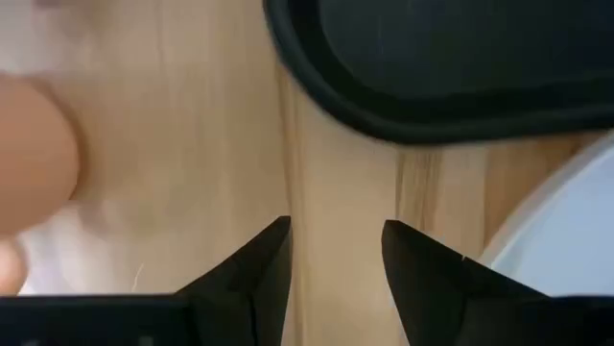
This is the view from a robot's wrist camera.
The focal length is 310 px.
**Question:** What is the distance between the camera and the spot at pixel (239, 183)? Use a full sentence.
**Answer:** In this image, the depth of the spot at pixel (239, 183) is roughly 17.2 cm.

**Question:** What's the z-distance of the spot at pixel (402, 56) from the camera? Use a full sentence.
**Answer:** The spot at pixel (402, 56) appears at a camera distance of 15.5 cm.

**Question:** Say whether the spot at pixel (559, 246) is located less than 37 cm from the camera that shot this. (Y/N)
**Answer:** Y

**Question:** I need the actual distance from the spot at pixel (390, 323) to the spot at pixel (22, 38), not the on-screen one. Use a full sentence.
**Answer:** A string stretched from the spot at pixel (390, 323) to the spot at pixel (22, 38) would measure 25.9 cm.

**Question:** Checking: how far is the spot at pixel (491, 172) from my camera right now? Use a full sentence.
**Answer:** In camera coordinates, the spot at pixel (491, 172) has a depth of 16.2 cm.

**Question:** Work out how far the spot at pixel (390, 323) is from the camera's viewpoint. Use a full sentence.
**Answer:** The camera depth at the spot at pixel (390, 323) is 17.9 cm.

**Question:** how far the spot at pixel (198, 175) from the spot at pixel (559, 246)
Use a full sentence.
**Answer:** The spot at pixel (559, 246) lies at a distance from the spot at pixel (198, 175) of about 19.9 cm.

